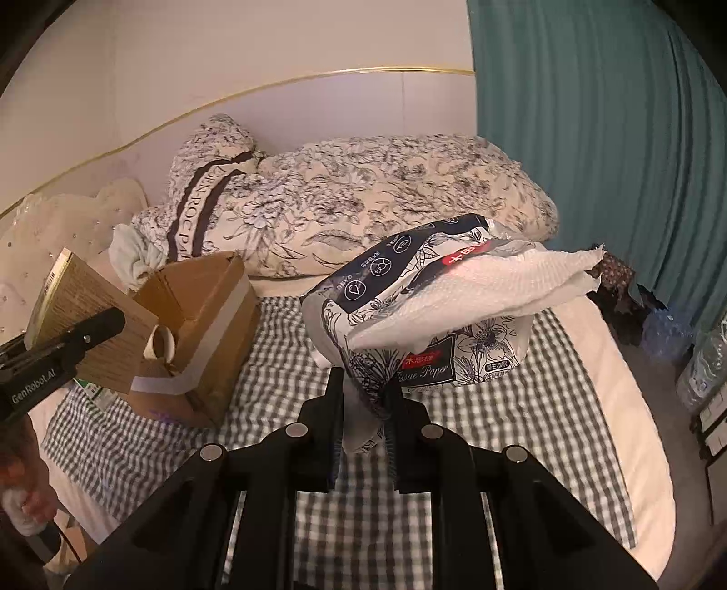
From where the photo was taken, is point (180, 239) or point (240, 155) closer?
point (180, 239)

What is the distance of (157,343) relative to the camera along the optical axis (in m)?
0.444

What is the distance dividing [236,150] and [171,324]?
0.642m

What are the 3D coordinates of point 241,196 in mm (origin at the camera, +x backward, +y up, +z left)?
(-619, 272, 302)

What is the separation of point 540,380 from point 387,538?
0.312 m

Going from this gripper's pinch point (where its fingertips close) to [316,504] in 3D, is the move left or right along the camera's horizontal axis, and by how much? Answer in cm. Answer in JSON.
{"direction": "left", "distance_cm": 5.5}

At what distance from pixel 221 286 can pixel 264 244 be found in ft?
0.781

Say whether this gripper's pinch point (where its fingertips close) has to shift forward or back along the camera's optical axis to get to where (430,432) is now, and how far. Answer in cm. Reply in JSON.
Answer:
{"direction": "back", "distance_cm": 5.4}

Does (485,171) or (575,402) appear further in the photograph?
(485,171)

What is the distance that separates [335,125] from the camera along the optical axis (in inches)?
42.57

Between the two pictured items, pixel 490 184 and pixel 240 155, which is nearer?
pixel 490 184

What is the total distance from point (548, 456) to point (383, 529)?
0.221 metres

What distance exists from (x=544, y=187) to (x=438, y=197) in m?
1.002

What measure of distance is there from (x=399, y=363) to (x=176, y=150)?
175.1 centimetres

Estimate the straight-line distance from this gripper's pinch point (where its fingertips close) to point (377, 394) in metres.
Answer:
0.022

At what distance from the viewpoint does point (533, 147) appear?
1048 millimetres

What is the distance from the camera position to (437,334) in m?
0.100

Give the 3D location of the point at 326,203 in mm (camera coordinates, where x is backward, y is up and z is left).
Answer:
(-623, 238, 86)

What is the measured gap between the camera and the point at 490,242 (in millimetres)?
108

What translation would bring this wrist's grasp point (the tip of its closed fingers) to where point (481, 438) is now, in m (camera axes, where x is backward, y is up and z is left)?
(-0.175, -0.132, -0.149)

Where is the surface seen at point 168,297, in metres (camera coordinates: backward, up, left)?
(-0.514, 0.017, 0.429)

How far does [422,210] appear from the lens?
62.9 centimetres

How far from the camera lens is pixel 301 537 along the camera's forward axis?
0.226 metres

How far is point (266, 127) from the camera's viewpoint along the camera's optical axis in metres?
1.093

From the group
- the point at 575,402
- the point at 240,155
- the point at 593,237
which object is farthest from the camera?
the point at 593,237

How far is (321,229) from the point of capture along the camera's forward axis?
0.608 m

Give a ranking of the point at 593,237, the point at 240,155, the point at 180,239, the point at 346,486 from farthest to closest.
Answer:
the point at 593,237 → the point at 240,155 → the point at 180,239 → the point at 346,486
